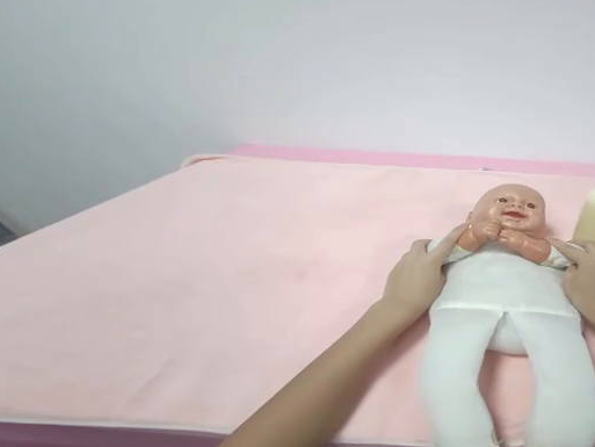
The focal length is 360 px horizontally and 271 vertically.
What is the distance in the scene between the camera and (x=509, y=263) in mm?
367

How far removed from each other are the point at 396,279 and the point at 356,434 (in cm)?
19.1

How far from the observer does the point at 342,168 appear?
87.2cm

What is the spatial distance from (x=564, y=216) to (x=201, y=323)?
21.50 inches

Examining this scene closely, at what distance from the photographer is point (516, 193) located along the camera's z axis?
0.436 metres

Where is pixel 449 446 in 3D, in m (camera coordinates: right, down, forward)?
(0.097, 0.218, 0.241)

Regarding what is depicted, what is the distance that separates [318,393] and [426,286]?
6.54 inches

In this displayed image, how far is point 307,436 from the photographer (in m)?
0.288

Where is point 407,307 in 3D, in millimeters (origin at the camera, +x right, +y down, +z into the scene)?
(102, 115, 373)

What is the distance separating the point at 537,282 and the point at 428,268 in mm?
128

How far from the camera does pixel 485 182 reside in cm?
67.4

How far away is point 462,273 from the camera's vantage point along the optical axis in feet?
1.286

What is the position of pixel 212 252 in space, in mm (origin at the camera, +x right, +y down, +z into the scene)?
(-113, 59, 665)

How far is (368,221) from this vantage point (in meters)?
0.654

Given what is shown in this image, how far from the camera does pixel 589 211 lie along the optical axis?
1.260 feet

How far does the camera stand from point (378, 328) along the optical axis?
0.354 meters

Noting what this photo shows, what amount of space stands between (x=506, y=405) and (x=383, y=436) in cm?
11.0
